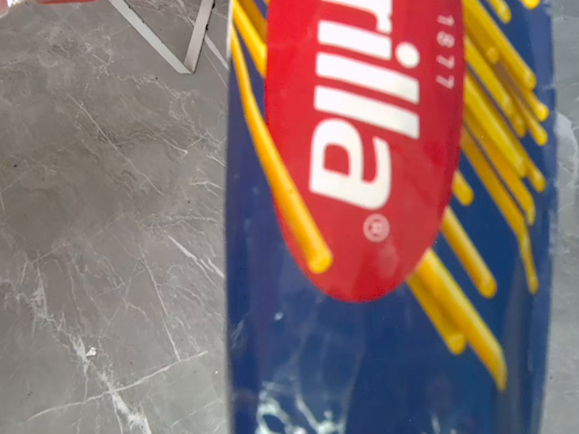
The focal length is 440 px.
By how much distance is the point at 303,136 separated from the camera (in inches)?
2.56

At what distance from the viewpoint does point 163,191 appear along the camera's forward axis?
1.247ft

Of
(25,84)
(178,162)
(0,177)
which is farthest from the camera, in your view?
(25,84)

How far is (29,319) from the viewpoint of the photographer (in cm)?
39.1

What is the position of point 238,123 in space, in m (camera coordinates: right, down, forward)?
(-0.007, -0.014, 0.071)

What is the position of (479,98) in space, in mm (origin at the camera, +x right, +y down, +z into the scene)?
(30, -18, 65)

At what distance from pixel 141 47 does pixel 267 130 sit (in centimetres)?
41.9

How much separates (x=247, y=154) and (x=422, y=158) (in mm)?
26

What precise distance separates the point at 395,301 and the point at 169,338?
304 millimetres

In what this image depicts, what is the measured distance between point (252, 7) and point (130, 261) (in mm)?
322

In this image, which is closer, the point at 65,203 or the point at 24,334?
the point at 24,334

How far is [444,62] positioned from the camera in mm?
66

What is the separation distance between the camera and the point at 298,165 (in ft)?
0.209

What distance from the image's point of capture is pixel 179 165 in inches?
15.06

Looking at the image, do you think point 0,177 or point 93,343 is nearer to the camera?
point 93,343

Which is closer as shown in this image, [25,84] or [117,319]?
[117,319]

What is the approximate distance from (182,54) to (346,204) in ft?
1.304

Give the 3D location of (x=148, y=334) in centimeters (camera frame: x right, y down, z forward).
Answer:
(-9.5, 7.8, 34.6)

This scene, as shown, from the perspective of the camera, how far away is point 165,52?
38.2 cm

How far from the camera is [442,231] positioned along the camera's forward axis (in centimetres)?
5.8

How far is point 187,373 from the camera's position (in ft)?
1.067

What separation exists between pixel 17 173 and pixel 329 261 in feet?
1.495

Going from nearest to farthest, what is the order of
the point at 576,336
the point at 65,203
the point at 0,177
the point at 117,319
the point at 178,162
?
1. the point at 576,336
2. the point at 117,319
3. the point at 178,162
4. the point at 65,203
5. the point at 0,177
